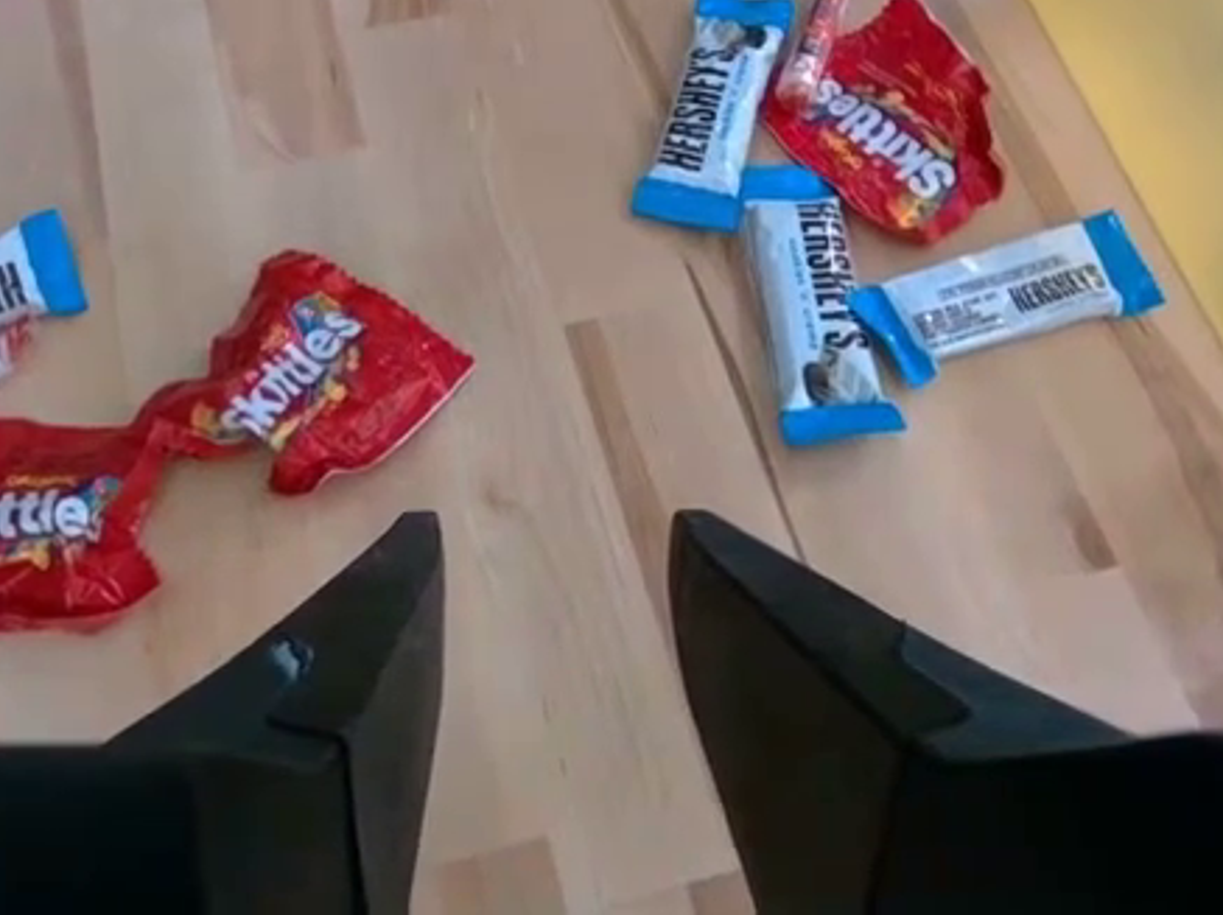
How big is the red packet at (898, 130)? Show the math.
Real size ≈ 7.3 cm
Opposite edges: (835, 50), (967, 217)
Size in the image = √((967 − 835)² + (217 − 50)²) = 213 px
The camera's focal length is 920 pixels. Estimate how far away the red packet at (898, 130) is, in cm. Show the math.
Distance from the camera = focal length × real size / size in the image = 920 × 7.3 / 213 = 31.5 cm
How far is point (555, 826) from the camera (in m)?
0.230
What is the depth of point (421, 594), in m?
0.083
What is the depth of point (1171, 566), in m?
0.254
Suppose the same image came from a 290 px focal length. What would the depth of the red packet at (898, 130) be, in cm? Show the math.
Distance from the camera = focal length × real size / size in the image = 290 × 7.3 / 213 = 9.9 cm
